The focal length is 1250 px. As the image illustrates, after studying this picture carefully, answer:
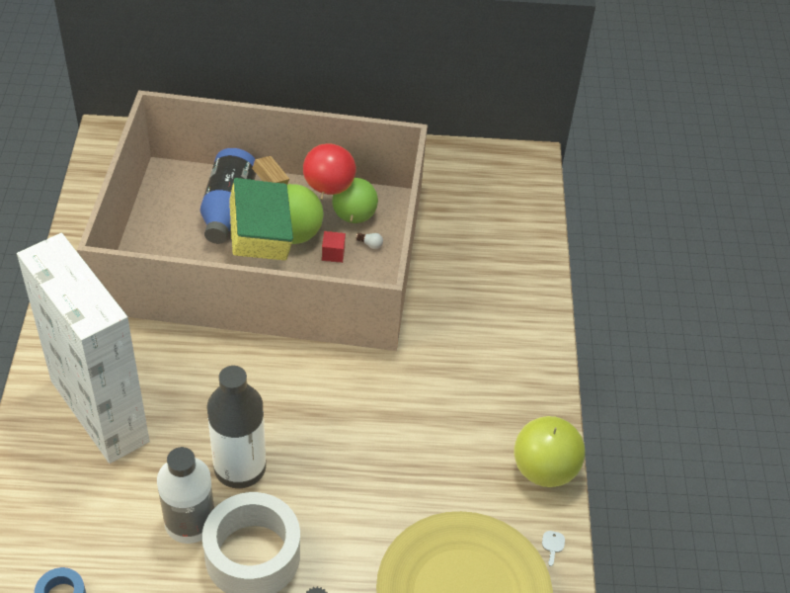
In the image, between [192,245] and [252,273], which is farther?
[192,245]

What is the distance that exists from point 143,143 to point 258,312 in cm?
34.4

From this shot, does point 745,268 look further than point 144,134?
Yes

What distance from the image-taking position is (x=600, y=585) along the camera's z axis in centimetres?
224.6

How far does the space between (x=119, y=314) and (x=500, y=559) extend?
503mm

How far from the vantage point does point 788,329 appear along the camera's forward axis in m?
2.65

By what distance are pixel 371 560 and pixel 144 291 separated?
0.45 meters

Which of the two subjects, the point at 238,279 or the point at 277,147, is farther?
the point at 277,147

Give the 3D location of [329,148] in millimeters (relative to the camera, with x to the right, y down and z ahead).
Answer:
(-87, -195, 1658)

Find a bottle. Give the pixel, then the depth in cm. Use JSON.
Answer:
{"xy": [236, 430], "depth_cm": 137.0}

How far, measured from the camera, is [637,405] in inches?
98.68

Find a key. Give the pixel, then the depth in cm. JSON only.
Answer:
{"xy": [553, 544], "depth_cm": 143.3}

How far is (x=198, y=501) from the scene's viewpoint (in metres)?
1.36

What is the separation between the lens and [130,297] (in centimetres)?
158.7

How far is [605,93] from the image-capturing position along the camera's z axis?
3121mm

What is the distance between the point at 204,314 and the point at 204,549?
0.35 m

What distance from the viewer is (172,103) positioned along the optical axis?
172.2 centimetres

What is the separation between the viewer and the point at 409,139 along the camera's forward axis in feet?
5.65

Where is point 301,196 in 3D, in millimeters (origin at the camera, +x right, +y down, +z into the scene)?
(-124, -133, 1659)
